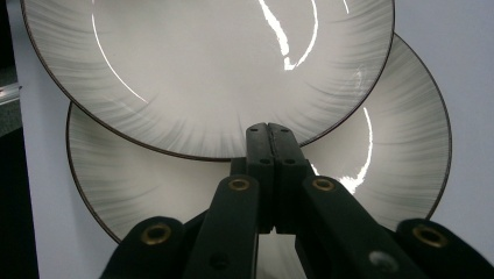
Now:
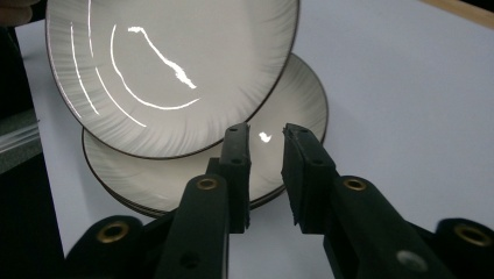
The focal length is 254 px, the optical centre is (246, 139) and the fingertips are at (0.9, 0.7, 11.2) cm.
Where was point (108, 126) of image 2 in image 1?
[121, 113]
